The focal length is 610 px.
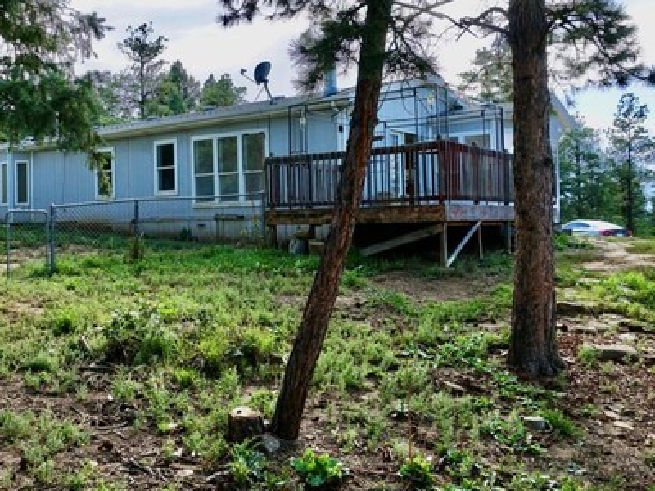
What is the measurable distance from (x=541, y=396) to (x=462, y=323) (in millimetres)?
1985

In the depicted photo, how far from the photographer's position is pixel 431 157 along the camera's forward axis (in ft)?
34.3

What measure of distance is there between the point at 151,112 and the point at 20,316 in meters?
31.2

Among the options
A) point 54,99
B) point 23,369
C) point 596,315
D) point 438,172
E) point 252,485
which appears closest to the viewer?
point 252,485

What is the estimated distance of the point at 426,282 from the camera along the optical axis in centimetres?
931

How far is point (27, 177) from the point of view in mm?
18094

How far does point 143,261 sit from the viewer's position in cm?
1060

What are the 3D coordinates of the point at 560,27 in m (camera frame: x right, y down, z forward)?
(1.82, -1.72, 4.97)

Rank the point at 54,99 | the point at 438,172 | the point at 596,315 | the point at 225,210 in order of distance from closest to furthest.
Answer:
the point at 54,99 < the point at 596,315 < the point at 438,172 < the point at 225,210

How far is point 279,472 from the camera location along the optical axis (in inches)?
133

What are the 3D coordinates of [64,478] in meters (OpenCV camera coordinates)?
(-1.37, 1.22, 3.13)

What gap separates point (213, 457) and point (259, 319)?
279 centimetres

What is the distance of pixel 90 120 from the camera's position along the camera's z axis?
4.20 metres

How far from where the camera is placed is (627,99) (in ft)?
133

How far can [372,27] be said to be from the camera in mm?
3462

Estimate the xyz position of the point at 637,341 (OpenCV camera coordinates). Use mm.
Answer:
(3013, 928, 6418)

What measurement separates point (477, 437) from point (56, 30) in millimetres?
4354

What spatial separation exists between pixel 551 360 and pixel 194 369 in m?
2.97

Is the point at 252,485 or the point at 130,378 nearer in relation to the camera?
the point at 252,485

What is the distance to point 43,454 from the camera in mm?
3349

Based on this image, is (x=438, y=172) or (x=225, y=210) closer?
(x=438, y=172)

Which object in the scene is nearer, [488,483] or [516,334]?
[488,483]

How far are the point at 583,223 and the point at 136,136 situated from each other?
22032mm
